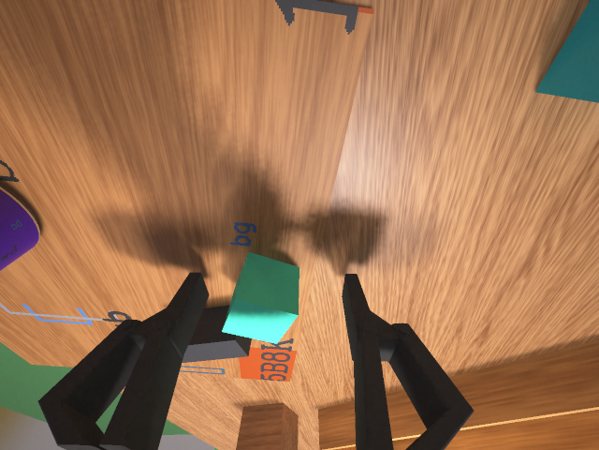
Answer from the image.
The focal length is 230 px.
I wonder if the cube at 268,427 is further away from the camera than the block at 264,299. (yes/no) yes
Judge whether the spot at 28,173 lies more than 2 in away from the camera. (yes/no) yes
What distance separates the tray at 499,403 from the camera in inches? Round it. around 8 in
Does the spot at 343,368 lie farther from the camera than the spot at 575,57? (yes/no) yes
